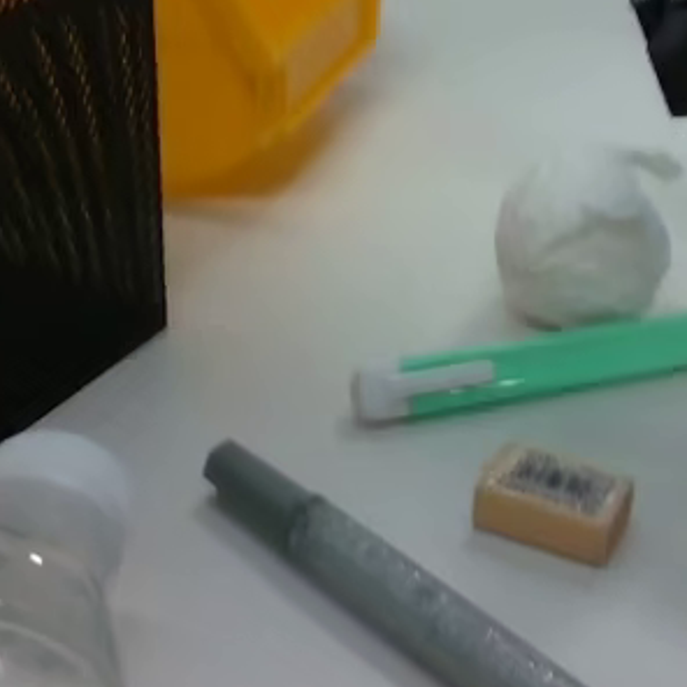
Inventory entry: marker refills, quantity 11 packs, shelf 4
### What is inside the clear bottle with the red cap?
The clear bottle's cap is white, not red, and I can't make out anything inside it.

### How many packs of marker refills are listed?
11 packs

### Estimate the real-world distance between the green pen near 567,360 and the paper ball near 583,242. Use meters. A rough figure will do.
approx. 0.03m

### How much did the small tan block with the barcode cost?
I can't tell what it cost from the photo.

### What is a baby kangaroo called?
A joey

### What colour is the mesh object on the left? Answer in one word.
Black

